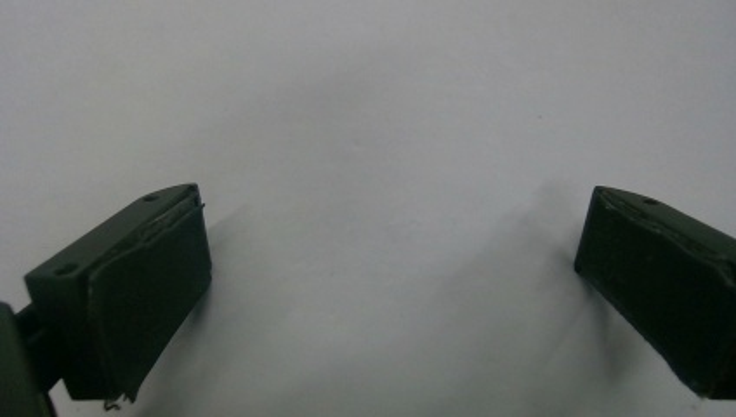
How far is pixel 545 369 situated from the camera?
119mm

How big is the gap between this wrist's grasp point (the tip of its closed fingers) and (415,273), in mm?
25

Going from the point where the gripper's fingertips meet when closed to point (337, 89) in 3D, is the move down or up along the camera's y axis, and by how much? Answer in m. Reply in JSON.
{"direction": "up", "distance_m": 0.047}

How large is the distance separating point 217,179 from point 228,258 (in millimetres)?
28

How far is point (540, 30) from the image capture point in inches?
6.02

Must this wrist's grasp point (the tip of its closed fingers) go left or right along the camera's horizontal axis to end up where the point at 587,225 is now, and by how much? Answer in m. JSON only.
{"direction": "right", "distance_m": 0.045}

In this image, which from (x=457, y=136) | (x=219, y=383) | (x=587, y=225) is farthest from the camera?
(x=457, y=136)

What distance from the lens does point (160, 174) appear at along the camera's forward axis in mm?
133

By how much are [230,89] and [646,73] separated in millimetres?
163

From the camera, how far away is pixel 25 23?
14.8 centimetres

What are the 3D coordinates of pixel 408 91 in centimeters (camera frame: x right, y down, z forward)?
(1.5, -4.5, 14.4)

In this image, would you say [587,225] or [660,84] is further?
[660,84]

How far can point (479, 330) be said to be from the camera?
0.398 ft

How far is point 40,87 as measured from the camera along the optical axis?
141 millimetres

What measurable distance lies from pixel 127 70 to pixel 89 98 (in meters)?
0.017

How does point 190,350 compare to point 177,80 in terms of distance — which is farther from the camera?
point 177,80

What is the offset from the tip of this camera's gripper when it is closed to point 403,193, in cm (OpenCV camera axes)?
(0.3, -0.7, 2.1)

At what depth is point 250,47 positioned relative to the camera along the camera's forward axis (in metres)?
0.147

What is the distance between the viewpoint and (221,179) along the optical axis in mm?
133

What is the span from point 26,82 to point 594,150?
21.4 cm

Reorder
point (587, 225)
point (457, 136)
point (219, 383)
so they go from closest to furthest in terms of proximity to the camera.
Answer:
point (587, 225) < point (219, 383) < point (457, 136)

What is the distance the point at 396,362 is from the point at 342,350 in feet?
0.057

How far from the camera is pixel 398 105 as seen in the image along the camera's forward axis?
0.466 feet

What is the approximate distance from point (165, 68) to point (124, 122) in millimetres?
26

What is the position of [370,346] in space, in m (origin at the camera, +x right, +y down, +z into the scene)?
(0.001, 0.044, 0.119)

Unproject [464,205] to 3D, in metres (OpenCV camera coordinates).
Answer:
(0.034, -0.001, 0.132)
